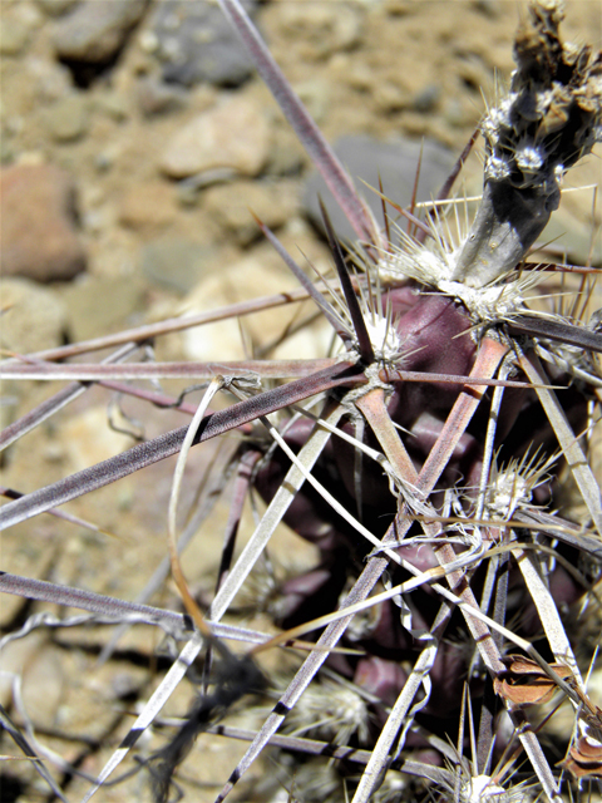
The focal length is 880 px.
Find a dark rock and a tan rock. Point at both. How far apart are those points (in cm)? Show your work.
Dark rock: pixel (383, 166), depth ≈ 23.4 cm
Tan rock: pixel (221, 141), depth ≈ 24.6 cm
Gap across the image ≈ 4.5 cm
Depth gap = 24.6 - 23.4 = 1.2 cm
Total distance = sqrt(gap across the image^2 + depth gap^2) = sqrt(4.5^2 + 1.2^2) = 4.7 cm
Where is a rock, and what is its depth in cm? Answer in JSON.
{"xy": [255, 325], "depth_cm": 22.7}
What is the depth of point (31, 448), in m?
0.21
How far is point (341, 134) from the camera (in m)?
0.25
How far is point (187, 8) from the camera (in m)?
0.26
